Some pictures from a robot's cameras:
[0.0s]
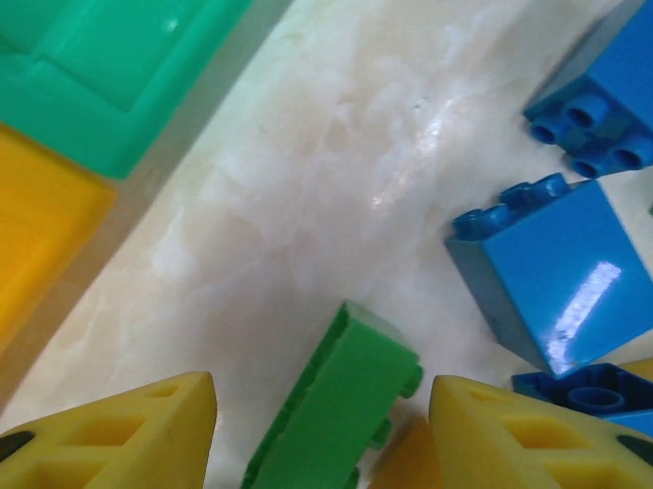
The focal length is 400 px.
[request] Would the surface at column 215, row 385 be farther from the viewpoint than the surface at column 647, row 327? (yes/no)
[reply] yes
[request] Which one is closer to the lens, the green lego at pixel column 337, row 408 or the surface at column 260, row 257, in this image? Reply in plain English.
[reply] In the comparison between the green lego at pixel column 337, row 408 and the surface at column 260, row 257, the closer to the camera is the green lego at pixel column 337, row 408.
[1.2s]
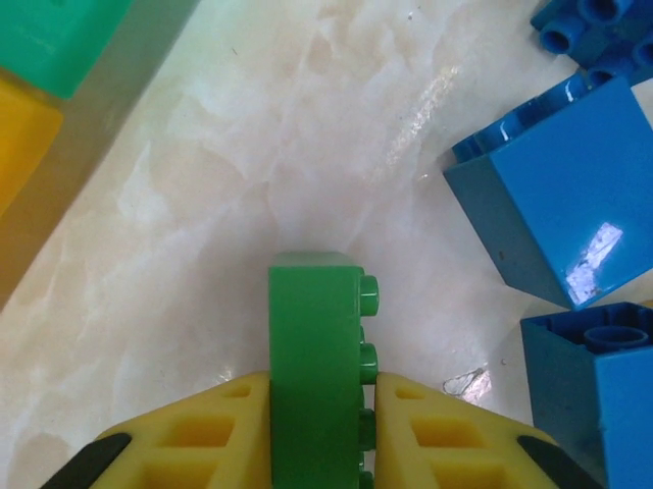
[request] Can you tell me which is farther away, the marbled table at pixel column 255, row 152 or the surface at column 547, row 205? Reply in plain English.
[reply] Given the marbled table at pixel column 255, row 152 and the surface at column 547, row 205, the farther one from the lens is the marbled table at pixel column 255, row 152.
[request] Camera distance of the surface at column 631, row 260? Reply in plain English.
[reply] The camera's distance to the surface at column 631, row 260 comes out to 0.081 meters.
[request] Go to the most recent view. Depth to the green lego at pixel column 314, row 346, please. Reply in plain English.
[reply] The distance from the camera to the green lego at pixel column 314, row 346 is 0.085 meters.
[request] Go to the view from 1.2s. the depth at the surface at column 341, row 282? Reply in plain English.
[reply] The distance between the lens and the surface at column 341, row 282 is 0.084 meters.
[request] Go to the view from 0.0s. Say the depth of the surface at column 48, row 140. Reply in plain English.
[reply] From where the picture was taken, the surface at column 48, row 140 is about 0.083 meters away.
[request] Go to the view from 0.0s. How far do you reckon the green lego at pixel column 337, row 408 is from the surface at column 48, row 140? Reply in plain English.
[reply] Going straight from the green lego at pixel column 337, row 408 to the surface at column 48, row 140 covers 0.089 meters.
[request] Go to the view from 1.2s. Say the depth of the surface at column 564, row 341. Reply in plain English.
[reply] The surface at column 564, row 341 sits 0.097 meters from the camera.
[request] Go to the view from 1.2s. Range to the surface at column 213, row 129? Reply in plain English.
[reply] The estimated depth of the surface at column 213, row 129 from the camera is 0.112 meters.
